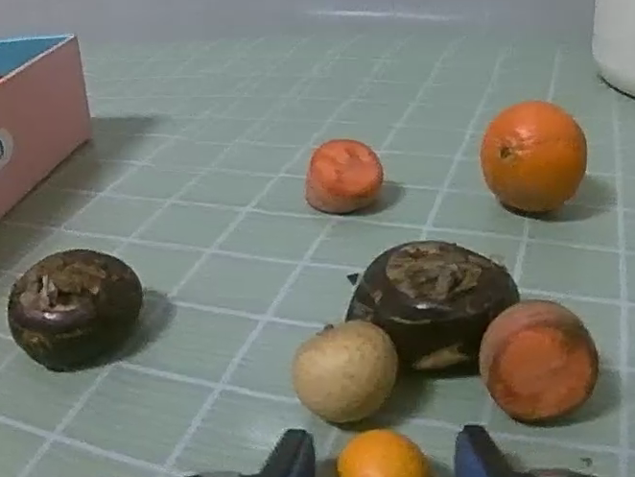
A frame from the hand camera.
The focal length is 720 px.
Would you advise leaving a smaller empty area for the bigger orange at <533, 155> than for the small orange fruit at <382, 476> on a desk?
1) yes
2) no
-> 2
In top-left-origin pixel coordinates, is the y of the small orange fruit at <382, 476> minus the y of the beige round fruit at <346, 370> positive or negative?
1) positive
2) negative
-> 1
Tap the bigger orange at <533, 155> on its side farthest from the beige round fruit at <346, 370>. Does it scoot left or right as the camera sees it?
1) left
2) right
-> 1
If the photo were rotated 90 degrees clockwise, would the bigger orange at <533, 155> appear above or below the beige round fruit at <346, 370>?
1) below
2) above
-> 1
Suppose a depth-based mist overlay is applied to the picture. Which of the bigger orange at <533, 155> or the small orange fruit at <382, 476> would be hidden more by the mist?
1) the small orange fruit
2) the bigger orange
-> 2
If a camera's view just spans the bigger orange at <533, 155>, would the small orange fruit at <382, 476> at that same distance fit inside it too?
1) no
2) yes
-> 2
